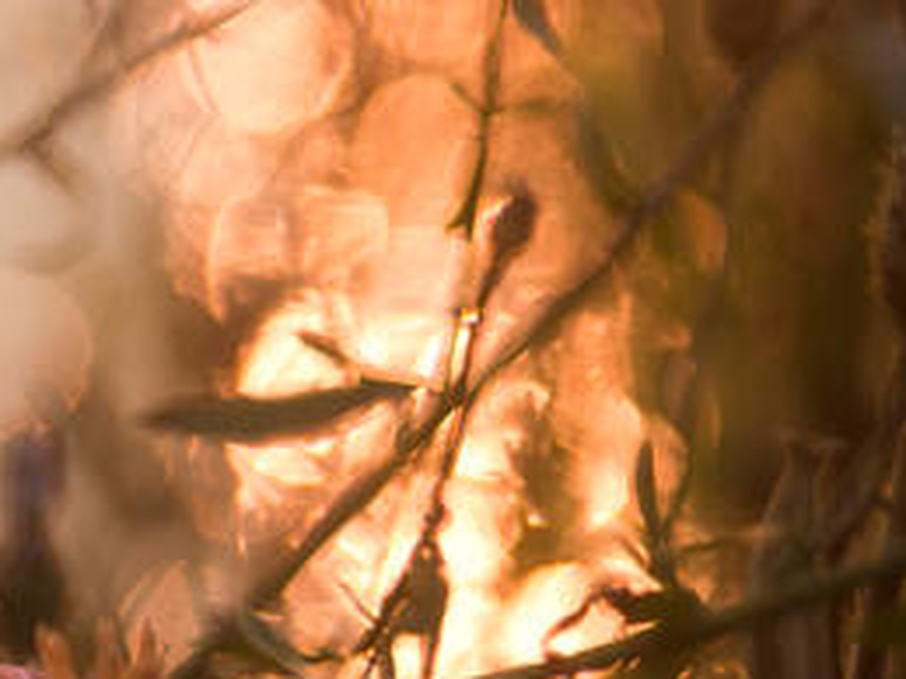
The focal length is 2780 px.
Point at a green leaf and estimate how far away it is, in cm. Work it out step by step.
Location: (271, 411)
Opposite edges: (148, 425), (414, 390)
Span in pixels = √((414 − 148)² + (425 − 390)²) = 268 px
Real span ≈ 1.5 cm
Distance from the camera = focal length × real span ÷ span in pixels = 2780 × 1.5 ÷ 268 = 15.6 cm
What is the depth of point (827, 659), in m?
0.15
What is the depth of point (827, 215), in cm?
21.9
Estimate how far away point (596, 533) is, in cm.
19.4
